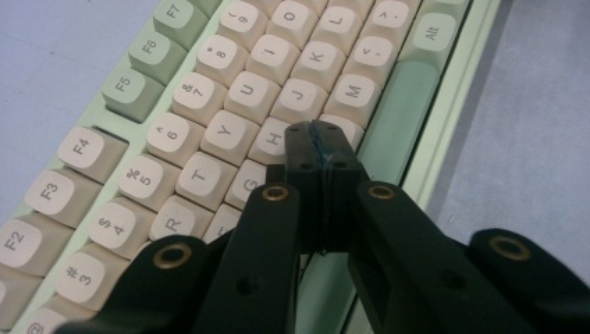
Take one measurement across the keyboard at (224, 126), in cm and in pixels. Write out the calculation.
Real span ≈ 18.5 cm
Edges: (25, 193), (484, 40)
Span in pixels = √((484 - 25)² + (193 - 40)²) = 484 px
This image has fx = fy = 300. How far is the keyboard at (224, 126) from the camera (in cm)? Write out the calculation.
Distance from the camera = focal length · real span / span in pixels = 300 · 18.5 / 484 = 11.5 cm
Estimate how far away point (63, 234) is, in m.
0.108
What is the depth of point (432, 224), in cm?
6.6
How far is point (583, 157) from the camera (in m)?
0.121
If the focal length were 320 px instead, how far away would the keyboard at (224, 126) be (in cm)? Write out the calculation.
Distance from the camera = focal length · real span / span in pixels = 320 · 18.5 / 484 = 12.2 cm
